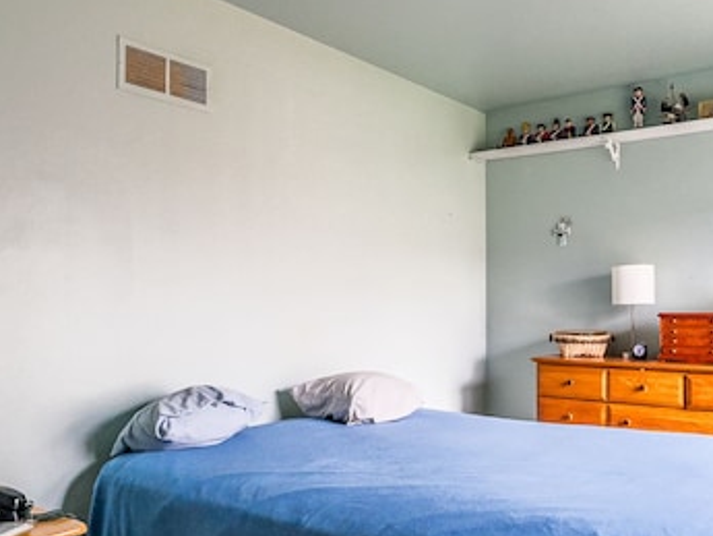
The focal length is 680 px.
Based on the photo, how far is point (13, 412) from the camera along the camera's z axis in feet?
8.50

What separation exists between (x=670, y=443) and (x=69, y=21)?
9.05 ft

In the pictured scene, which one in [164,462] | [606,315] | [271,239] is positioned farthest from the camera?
[606,315]

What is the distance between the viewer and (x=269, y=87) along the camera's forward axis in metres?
3.52

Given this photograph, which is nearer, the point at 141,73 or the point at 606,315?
the point at 141,73

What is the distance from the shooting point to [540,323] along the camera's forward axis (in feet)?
14.8

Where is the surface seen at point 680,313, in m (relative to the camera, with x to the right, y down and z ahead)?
(1.82, 0.25, 3.61)

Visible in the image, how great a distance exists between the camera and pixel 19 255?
2.65 m

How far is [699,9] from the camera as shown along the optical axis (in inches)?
122

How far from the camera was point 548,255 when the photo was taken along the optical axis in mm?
4512

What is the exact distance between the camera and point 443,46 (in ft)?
12.2

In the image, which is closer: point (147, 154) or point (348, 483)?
point (348, 483)

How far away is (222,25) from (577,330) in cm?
272

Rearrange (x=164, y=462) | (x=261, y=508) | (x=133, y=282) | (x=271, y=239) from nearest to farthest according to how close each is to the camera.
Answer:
(x=261, y=508)
(x=164, y=462)
(x=133, y=282)
(x=271, y=239)

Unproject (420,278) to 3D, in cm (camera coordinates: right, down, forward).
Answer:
(42, 7, 432)

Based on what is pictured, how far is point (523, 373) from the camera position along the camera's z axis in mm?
4583

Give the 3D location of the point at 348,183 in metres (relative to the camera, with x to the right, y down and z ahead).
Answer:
(-0.03, -0.46, 3.89)

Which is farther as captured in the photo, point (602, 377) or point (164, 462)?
point (602, 377)

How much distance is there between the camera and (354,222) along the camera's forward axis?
12.8 ft

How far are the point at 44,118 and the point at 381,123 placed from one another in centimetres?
191

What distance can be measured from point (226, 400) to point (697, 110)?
124 inches

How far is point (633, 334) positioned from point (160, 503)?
9.82 feet

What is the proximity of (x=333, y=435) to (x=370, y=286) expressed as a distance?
4.39ft
